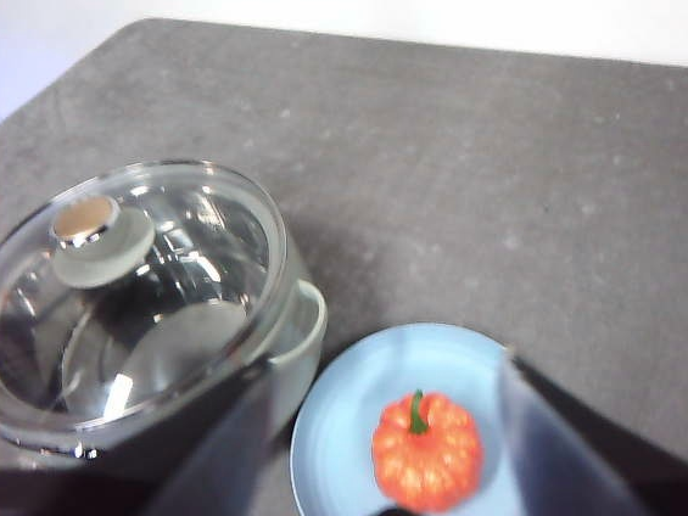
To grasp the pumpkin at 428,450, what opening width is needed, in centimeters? Around 7.5 centimeters, I'd say.
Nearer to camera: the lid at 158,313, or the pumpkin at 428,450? That's the pumpkin.
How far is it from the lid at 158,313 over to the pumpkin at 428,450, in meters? roughly 0.296 meters
